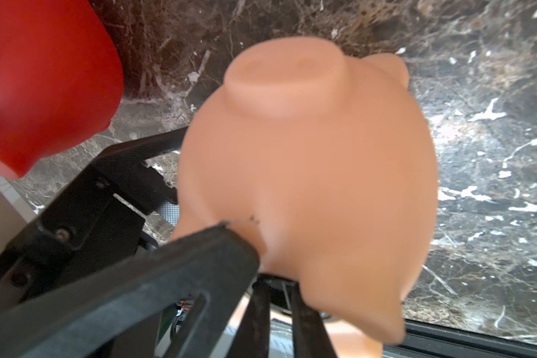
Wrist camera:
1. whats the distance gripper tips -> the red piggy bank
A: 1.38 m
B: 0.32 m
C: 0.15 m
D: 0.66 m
C: 0.15 m
